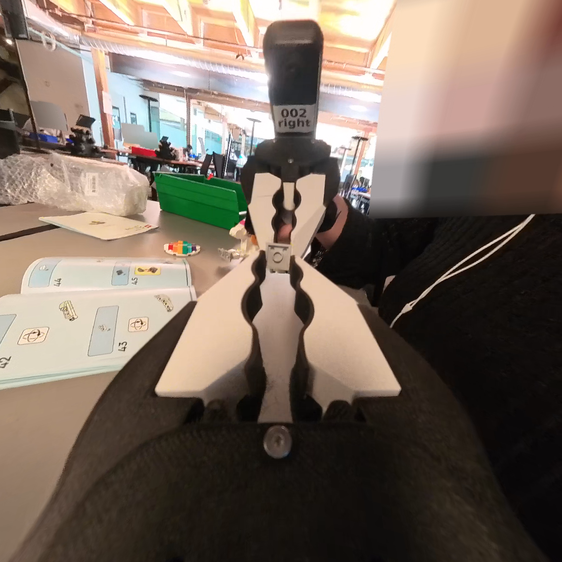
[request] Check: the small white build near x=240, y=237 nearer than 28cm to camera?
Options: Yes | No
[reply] No
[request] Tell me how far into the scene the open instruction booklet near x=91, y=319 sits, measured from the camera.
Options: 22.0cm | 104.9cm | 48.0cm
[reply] 22.0cm
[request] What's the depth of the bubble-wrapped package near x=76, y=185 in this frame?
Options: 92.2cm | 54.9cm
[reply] 54.9cm
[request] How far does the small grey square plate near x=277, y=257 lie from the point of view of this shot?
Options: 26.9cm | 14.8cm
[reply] 14.8cm
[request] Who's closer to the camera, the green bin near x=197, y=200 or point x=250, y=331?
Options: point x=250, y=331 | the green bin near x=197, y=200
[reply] point x=250, y=331
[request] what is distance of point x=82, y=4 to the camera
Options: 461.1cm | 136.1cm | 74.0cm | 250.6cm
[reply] 461.1cm
